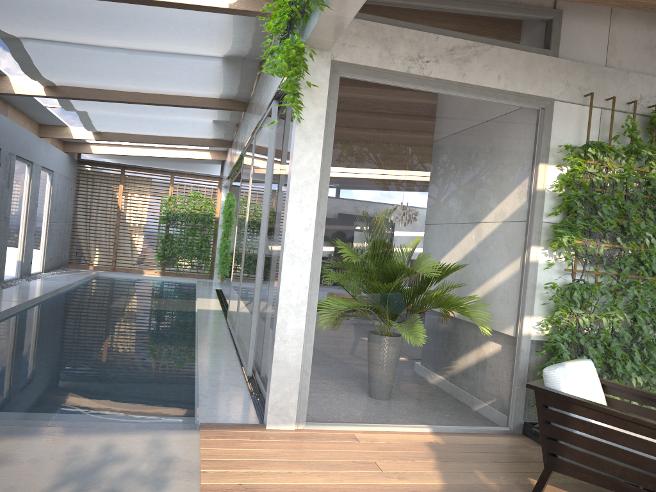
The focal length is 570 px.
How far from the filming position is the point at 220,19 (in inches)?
229

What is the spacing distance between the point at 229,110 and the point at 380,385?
6457 millimetres

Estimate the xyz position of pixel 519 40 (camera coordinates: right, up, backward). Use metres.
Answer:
(1.49, 1.60, -4.44)

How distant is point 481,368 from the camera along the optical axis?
443 centimetres

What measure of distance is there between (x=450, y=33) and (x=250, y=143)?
425 centimetres

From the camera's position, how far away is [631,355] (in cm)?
453

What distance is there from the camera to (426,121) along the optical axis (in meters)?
4.28

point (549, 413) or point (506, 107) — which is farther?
point (506, 107)

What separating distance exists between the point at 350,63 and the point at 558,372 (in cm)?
249

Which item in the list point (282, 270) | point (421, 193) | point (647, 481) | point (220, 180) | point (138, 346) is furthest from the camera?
point (220, 180)

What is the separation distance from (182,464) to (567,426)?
85.9 inches

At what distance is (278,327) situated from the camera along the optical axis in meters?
4.01

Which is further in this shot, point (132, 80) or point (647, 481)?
point (132, 80)

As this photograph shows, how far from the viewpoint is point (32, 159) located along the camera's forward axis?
39.2 ft

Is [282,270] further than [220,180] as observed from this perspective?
No

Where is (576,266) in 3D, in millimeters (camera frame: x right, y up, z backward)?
(1934, -162, -4425)

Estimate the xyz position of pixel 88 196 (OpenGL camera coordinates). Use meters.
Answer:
(-7.07, 1.45, -16.78)

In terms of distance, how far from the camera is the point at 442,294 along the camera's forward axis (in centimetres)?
434

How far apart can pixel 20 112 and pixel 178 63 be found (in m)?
5.46

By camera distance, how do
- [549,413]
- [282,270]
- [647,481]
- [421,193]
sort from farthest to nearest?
1. [421,193]
2. [282,270]
3. [549,413]
4. [647,481]

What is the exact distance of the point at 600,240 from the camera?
4462mm

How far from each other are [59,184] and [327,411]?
1264cm

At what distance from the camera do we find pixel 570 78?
4.48m
